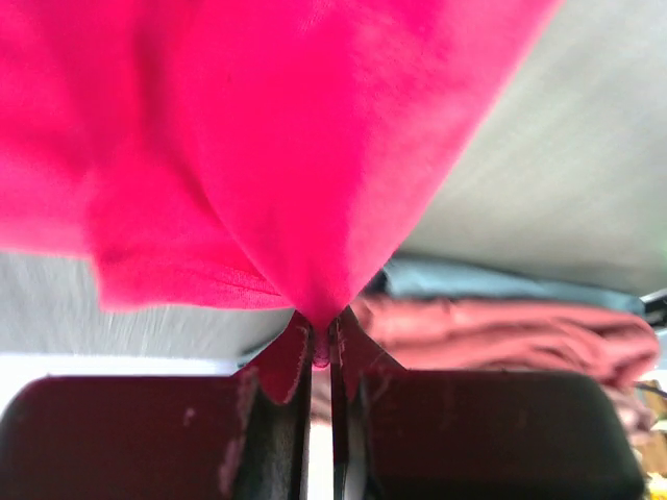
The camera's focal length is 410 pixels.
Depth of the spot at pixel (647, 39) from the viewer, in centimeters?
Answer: 10.6 centimeters
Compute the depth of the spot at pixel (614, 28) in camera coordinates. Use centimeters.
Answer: 10.2 centimeters
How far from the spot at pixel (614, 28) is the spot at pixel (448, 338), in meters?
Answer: 0.153 meters
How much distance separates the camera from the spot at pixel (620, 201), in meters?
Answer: 0.180 meters
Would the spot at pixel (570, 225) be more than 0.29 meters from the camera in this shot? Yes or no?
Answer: no
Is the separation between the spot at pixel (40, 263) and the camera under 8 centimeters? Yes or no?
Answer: no
